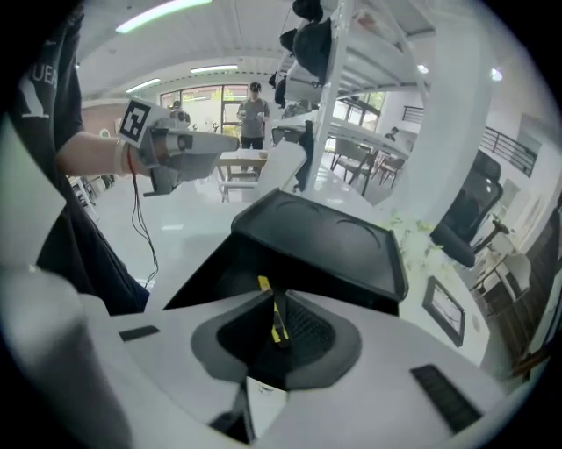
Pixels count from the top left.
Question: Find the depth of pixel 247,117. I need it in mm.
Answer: Around 1819 mm.

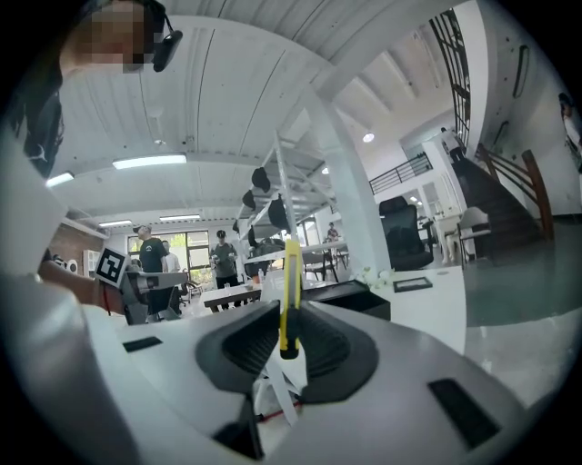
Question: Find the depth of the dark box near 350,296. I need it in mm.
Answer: Around 440 mm.

